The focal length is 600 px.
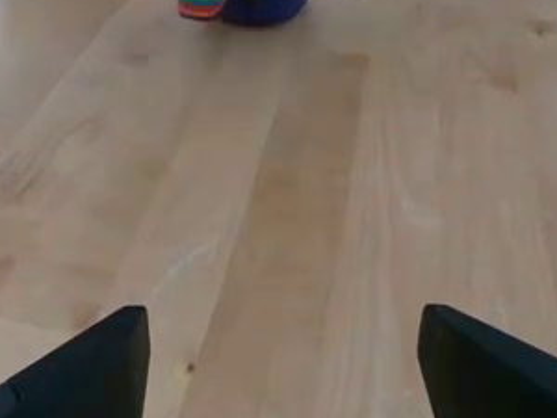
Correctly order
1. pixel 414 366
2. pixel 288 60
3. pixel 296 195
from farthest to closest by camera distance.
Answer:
pixel 288 60
pixel 296 195
pixel 414 366

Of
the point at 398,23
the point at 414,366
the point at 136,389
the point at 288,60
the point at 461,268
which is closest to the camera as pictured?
the point at 136,389

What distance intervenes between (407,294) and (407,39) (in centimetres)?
22.7

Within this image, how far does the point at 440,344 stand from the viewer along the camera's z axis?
0.322 ft

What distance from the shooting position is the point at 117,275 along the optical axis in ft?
0.856

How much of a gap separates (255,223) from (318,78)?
0.450 ft

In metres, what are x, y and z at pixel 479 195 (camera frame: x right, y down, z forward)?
(0.100, -0.006, 0.310)

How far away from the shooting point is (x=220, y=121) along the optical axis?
13.76 inches

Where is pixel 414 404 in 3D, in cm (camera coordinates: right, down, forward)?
(5.0, 7.2, 22.2)

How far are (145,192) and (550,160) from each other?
0.214m

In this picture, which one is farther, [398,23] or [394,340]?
[398,23]

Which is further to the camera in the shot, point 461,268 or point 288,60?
point 288,60

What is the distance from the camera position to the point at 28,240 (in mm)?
274

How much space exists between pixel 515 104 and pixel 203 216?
20.4cm

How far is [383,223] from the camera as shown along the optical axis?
292 millimetres

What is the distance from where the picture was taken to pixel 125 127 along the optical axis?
1.126 ft

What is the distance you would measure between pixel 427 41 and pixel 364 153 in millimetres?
138

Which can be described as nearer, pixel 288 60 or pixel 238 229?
pixel 238 229

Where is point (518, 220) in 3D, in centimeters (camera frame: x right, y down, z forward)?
(11.5, 0.6, 29.8)

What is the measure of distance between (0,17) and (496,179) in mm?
364

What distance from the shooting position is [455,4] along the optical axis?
470 millimetres

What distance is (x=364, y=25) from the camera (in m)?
0.442

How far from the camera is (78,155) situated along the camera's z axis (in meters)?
0.323
